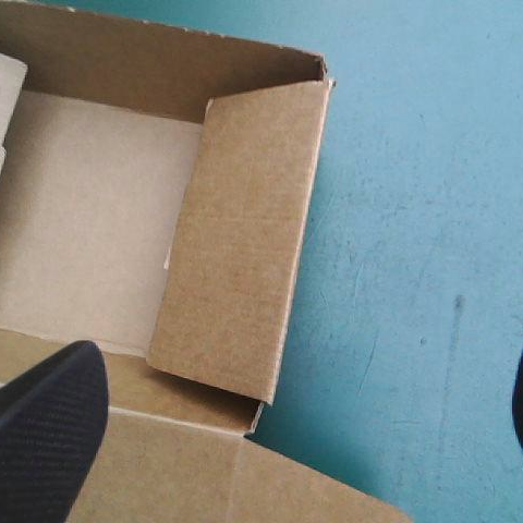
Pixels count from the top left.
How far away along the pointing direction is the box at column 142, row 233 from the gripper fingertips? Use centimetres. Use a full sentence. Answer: Projected onto the approach axis, the distance from the fingertips to the box at column 142, row 233 comes to 26.0 centimetres.
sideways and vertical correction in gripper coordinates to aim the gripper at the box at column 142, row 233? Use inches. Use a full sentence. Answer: The sideways and vertical offset from the gripper's axis to the box at column 142, row 233 is 4.6 inches to the left and 2.5 inches down.
